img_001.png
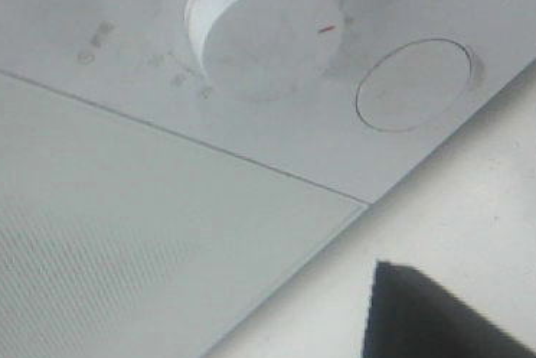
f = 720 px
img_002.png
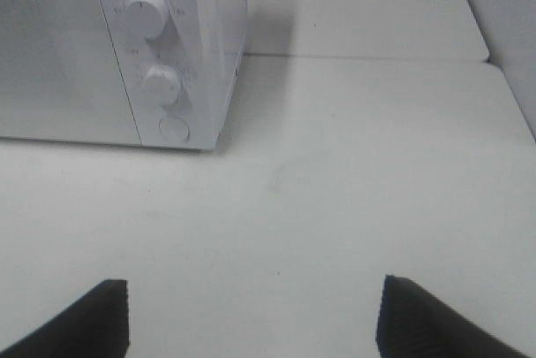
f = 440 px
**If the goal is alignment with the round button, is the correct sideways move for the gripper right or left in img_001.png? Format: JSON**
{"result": "right"}

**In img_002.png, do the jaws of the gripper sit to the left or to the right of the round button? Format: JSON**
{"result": "right"}

